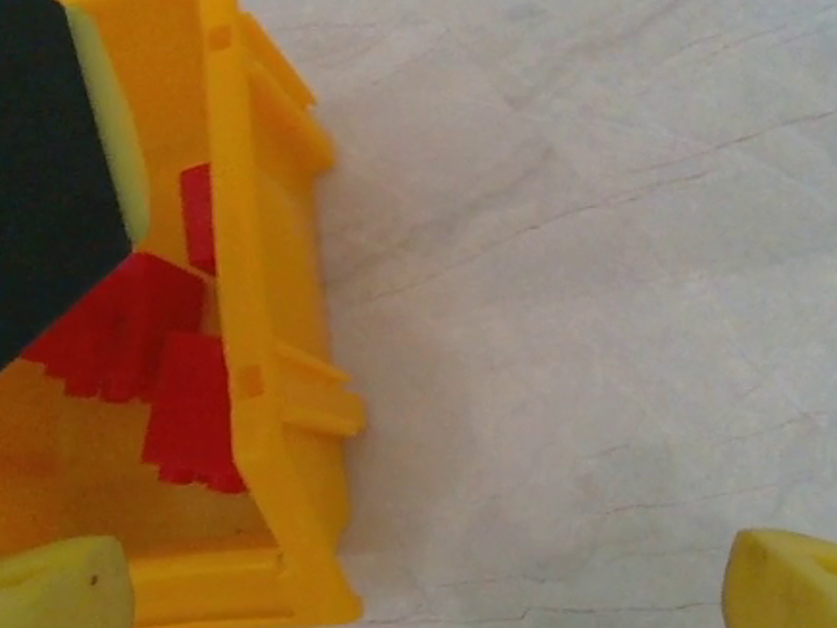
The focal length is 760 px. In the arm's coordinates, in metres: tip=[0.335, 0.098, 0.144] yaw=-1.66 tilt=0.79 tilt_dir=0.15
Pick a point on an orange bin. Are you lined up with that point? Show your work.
Orange bin: pixel (33, 467)
Where the gripper would land if it went straight down: (532, 544)
Gap right in the image ~ -0.154 m
Gap up in the image ~ 0.023 m
Image right, in the arm's axes = (cos(yaw), sin(yaw)) = (cos(-1.66), sin(-1.66)) = (-0.089, -0.996)
Image up, in the arm's axes = (-sin(yaw), cos(yaw)) = (0.996, -0.089)
Move = gap right * image right + gap up * image up = -0.154 * (-0.089, -0.996) + 0.023 * (0.996, -0.089) = (0.037, 0.151) m
Goal = tip + move = (0.335, 0.098) + (0.037, 0.151) = (0.372, 0.249) m
Distance to move = sqrt(0.037**2 + 0.151**2) = 0.155 m
Lined up (within 0.02 m)? 0.155 >= 0.02, so no
